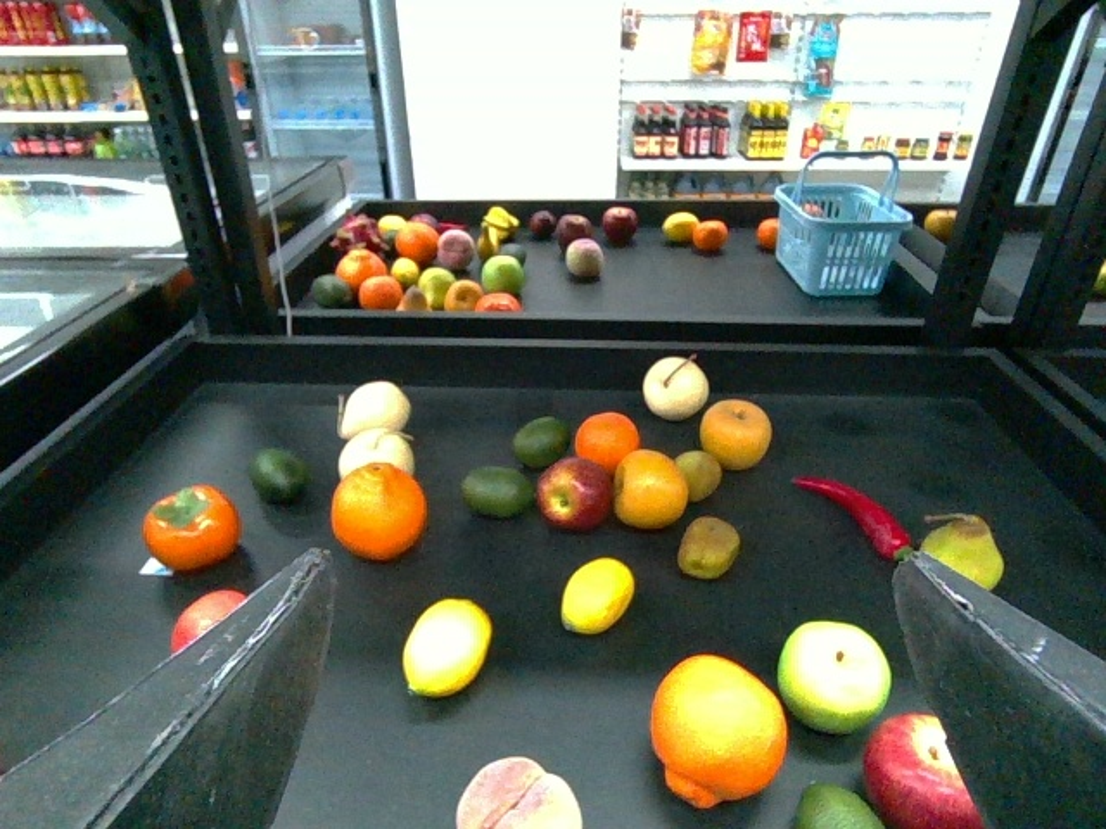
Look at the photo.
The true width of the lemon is 6.7 cm.
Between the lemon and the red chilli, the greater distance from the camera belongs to the red chilli.
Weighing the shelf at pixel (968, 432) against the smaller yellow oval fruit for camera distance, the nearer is the smaller yellow oval fruit.
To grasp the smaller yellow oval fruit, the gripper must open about 5.8 cm.
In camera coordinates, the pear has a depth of 64.4 cm.
